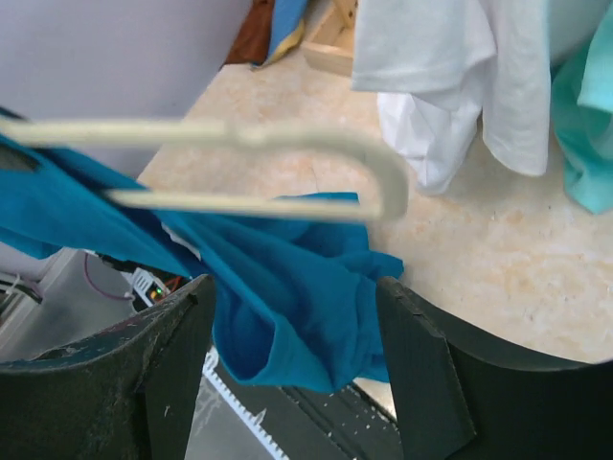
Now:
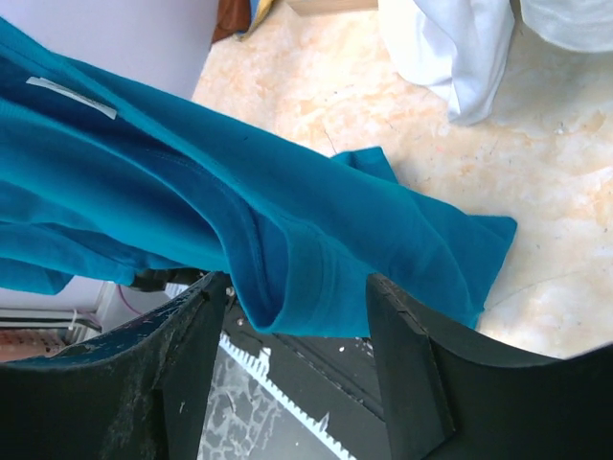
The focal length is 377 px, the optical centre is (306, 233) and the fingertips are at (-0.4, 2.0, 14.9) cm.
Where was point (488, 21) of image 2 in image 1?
[460, 129]
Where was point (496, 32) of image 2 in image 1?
[464, 137]
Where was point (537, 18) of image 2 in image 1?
[491, 142]
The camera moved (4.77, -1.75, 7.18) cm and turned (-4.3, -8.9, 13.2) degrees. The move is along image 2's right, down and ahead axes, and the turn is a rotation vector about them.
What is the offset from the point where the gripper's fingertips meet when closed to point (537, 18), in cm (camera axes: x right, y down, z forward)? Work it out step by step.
Match in image 1: (491, 142)
Lens distortion: small
Corrected for the turn = (491, 142) rotated by (4.3, 8.9, -13.2) degrees = (543, 49)
Parallax in y = 49 − 18 = 31 px
Pixels from centre = 49 − 233 = -184 px
Depth = (focal length × move down − pixels from centre × move ahead) / parallax = (377 × (-1.75) − (-184) × 7.18) / 31 = (-659.75 − (-1321.12)) / 31 = 661.37 / 31 = 21.3 cm
Right of the camera ≈ 13.3 cm
Down from the camera ≈ -12.3 cm
From the fingertips = (right, down, depth) − fingertips = (13.3, -12.3, 21.3) − (-0.4, 2.0, 14.9) = (13.7, -14.3, 6.4) cm
Between the fingers? no
